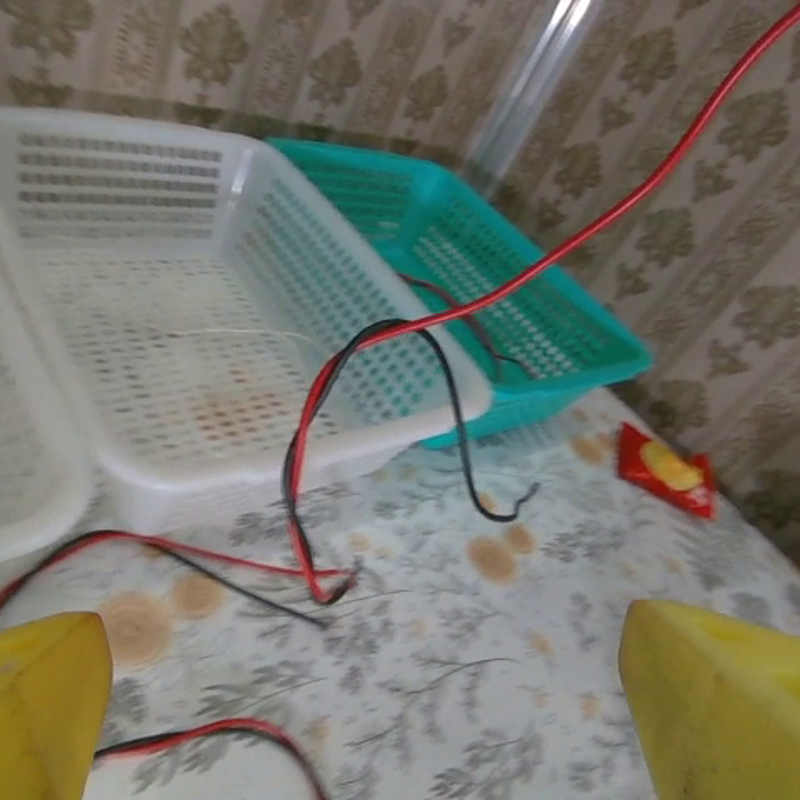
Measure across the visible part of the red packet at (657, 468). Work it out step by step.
Physical size ≈ 9.5 cm
Opposite edges: (619, 453), (714, 490)
Size in the image = √((714 - 619)² + (490 - 453)²) = 102 px
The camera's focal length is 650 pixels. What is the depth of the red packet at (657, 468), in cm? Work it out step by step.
Depth = focal length × physical size / size in the image = 650 × 9.5 / 102 = 60.5 cm
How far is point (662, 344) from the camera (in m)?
0.757
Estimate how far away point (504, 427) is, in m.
0.579
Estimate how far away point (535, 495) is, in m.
0.555
